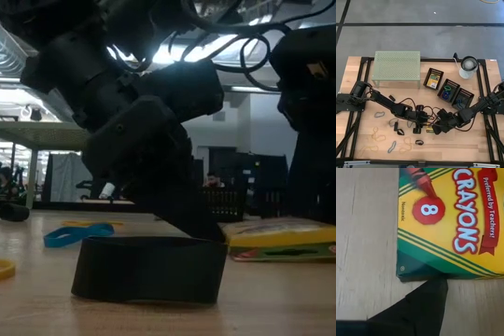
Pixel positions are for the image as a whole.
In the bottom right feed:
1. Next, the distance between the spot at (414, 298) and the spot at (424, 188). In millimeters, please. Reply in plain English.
Estimated: 65 mm.
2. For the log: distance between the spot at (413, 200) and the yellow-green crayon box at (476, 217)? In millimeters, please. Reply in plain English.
Close to 37 mm.
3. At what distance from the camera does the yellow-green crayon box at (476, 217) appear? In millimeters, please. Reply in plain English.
The camera is 102 mm from the yellow-green crayon box at (476, 217).
